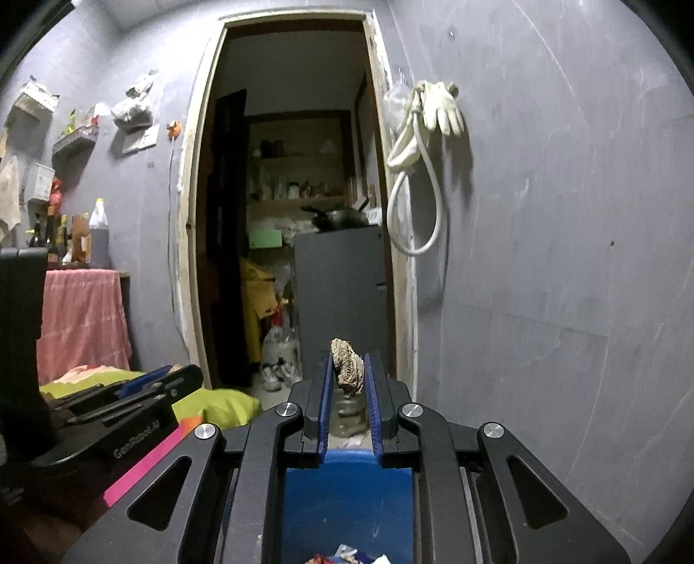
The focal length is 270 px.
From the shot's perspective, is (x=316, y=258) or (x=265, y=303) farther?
(x=265, y=303)

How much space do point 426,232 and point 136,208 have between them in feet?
3.269

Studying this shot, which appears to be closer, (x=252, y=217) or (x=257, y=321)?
(x=257, y=321)

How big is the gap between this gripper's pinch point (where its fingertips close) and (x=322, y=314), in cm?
104.6

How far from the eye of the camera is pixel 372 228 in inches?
47.34

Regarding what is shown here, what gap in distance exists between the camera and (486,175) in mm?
530

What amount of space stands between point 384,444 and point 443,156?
32.98 inches

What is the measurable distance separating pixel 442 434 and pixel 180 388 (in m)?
0.153

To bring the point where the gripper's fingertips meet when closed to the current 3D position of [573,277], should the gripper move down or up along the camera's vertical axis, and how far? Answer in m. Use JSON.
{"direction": "up", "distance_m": 0.057}

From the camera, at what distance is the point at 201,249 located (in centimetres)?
84.4

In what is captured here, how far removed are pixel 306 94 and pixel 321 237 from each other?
1.436 meters

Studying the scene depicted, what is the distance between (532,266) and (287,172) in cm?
199.1

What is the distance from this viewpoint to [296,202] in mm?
2007

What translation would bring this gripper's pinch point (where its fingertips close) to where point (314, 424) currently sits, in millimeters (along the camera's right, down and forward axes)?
(-10, 5, -54)

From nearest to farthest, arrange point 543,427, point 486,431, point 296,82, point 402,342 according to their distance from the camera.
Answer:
point 486,431, point 543,427, point 402,342, point 296,82

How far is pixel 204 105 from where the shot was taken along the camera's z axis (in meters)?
0.729

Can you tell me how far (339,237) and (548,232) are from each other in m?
0.898

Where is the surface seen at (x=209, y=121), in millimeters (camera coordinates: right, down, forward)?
(-536, -668, 810)

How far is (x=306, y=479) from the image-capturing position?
0.331 m

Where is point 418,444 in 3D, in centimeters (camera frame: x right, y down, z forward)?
(2.2, 4.5, 6.6)

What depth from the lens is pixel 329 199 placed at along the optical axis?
6.705ft

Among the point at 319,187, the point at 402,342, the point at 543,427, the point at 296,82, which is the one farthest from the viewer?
the point at 319,187

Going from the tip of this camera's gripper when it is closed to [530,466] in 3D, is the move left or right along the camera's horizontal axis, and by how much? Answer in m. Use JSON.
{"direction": "right", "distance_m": 0.048}

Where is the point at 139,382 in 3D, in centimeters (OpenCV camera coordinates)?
(-14.3, 6.5, 13.6)

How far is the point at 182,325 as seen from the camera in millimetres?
748

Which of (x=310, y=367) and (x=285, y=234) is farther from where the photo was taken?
(x=285, y=234)

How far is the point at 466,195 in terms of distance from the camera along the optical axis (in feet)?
2.061
